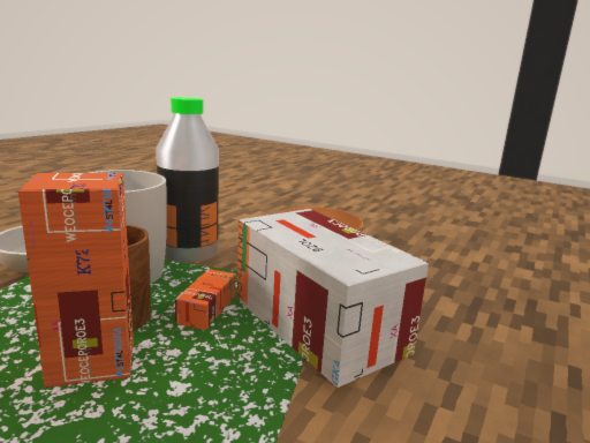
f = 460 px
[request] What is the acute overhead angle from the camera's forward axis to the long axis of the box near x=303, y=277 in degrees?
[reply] 36 degrees
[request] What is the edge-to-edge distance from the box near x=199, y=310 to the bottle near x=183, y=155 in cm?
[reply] 7 centimeters
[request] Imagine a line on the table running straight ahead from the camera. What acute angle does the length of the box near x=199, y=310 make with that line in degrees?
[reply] 14 degrees
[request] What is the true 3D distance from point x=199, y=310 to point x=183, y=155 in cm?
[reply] 16 centimeters
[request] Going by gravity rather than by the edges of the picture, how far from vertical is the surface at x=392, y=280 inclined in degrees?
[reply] 0 degrees
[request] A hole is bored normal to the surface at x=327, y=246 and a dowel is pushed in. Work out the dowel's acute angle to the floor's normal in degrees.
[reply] 0 degrees
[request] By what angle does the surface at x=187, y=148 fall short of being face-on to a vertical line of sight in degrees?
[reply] 62 degrees
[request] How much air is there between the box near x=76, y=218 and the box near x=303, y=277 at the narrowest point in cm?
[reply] 9 centimeters
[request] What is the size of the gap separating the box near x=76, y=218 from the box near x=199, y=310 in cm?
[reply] 4 centimeters
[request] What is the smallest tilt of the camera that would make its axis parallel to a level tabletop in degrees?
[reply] 18 degrees
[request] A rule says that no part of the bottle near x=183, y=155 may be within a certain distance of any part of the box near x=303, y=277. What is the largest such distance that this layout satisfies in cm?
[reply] 9 centimeters
